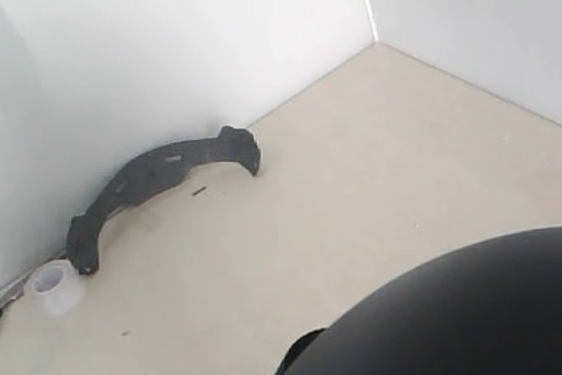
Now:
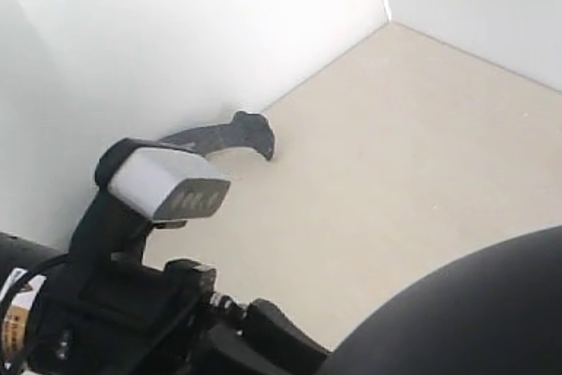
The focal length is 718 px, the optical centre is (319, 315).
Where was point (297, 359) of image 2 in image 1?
moved
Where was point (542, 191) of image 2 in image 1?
[521, 213]
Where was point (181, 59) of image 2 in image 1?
[170, 72]
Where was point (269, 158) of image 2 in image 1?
[254, 173]
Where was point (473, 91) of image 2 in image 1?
[457, 113]
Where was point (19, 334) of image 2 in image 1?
moved
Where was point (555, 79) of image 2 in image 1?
[536, 104]
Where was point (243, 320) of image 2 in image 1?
moved
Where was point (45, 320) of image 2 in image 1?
moved
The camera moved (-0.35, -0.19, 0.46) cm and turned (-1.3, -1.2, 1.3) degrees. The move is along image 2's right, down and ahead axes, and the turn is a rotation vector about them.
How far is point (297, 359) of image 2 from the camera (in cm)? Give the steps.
Match in image 1: it moved, so can't triangulate
Estimated depth ≈ 33.7 cm
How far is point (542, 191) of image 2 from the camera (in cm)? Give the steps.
Match in image 1: (521, 213)
Lens distortion: small
With the camera's turn undone = (521, 213) rotated by (1.3, 1.2, -1.3) degrees = (535, 191)
Shift in x = 535 - 542 = -7 px, too small to triangulate
Estimated depth ≈ 64.4 cm
